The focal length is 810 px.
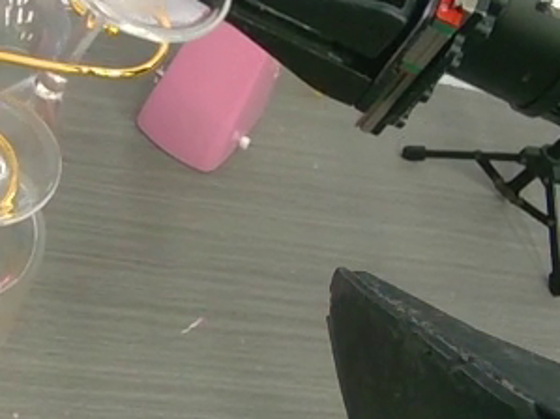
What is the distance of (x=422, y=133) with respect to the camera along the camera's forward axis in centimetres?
88.2

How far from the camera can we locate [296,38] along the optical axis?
28.3 centimetres

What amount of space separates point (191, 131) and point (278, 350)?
19.8 centimetres

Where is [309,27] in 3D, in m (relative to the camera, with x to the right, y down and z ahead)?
(0.009, -0.061, 0.276)

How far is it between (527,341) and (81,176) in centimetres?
42.1

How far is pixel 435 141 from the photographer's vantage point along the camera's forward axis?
882 millimetres

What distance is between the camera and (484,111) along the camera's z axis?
943 mm

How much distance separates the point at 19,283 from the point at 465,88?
2.457ft

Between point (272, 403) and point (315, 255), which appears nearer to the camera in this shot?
point (272, 403)

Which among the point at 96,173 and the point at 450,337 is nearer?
the point at 450,337

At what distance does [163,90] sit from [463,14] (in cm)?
46.4

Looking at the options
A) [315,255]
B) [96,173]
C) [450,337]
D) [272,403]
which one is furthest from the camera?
[315,255]

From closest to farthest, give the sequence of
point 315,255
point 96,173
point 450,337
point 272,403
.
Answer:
1. point 450,337
2. point 272,403
3. point 96,173
4. point 315,255

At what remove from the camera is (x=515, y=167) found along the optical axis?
2.845 ft

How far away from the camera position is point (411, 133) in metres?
0.88

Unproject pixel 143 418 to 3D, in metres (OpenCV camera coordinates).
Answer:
(-0.100, 0.152, 0.585)

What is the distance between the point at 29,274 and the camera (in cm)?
28.7

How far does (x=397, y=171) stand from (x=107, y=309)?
0.34 meters

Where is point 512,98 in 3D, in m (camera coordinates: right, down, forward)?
(0.079, -0.040, 0.308)

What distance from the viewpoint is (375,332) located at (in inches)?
5.16

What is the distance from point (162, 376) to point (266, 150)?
0.26 m

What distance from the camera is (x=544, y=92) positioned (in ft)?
0.99
